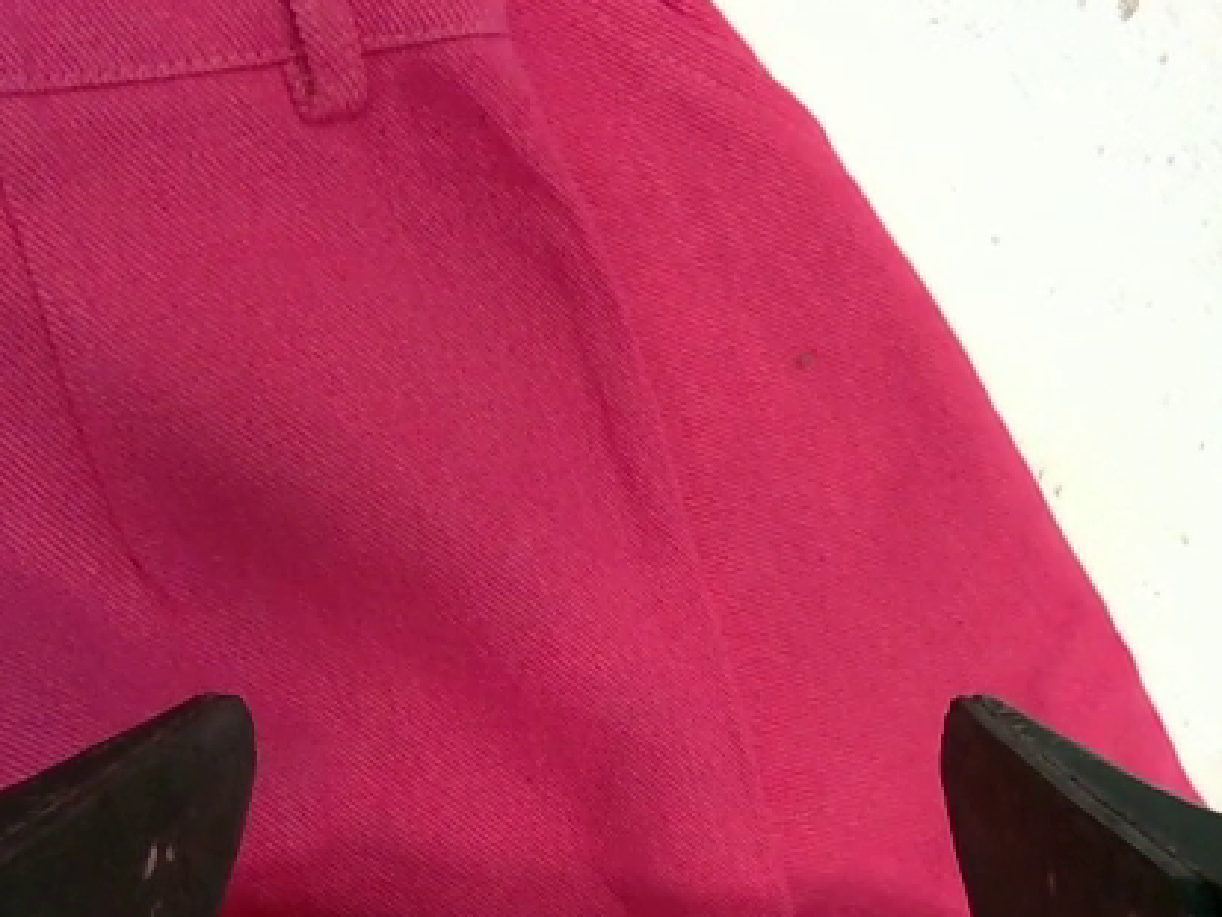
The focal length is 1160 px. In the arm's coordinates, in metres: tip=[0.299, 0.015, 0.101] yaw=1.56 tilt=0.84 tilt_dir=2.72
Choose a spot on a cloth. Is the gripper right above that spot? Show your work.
Cloth: pixel (318, 297)
Where the gripper would land: (418, 617)
Error right in the image ~ -0.018 m
Error up in the image ~ 0.064 m
Image right, in the arm's axes = (cos(yaw), sin(yaw)) = (cos(1.56), sin(1.56)) = (0.011, 1.000)
Image up, in the arm's axes = (-sin(yaw), cos(yaw)) = (-1.000, 0.011)
Move = error right * image right + error up * image up = -0.018 * (0.011, 1.000) + 0.064 * (-1.000, 0.011) = (-0.064, -0.017) m
Goal = tip + move = (0.299, 0.015) + (-0.064, -0.017) = (0.235, -0.002) m
Length of the move = sqrt((-0.064)**2 + (-0.017)**2) = 0.066 m
Lined up (within 0.02 m)? 0.066 >= 0.02, so no
